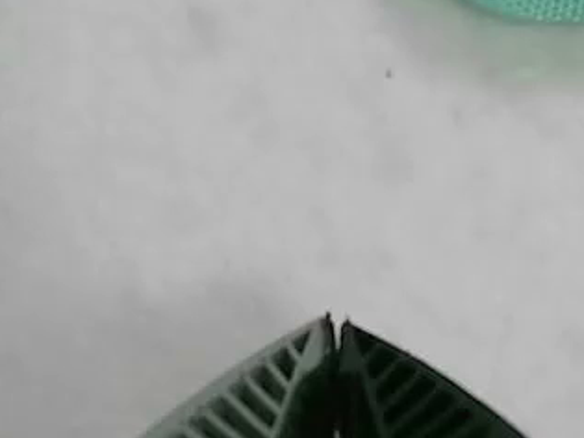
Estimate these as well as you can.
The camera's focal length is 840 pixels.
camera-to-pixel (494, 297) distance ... 19 cm
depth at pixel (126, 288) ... 21 cm
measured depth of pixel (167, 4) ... 21 cm
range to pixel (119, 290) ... 21 cm
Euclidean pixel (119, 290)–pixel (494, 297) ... 9 cm
